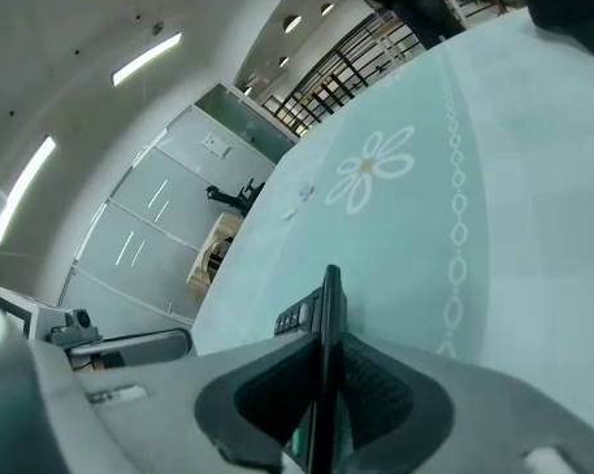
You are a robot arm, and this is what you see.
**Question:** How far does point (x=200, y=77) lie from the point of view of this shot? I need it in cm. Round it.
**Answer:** about 302 cm

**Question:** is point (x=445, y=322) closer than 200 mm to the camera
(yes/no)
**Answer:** yes

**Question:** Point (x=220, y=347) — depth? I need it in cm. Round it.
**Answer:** about 34 cm

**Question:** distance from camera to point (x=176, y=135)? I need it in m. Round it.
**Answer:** about 2.83 m

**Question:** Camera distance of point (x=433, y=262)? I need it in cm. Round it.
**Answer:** about 11 cm

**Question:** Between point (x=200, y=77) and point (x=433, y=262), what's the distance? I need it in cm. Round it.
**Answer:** about 466 cm

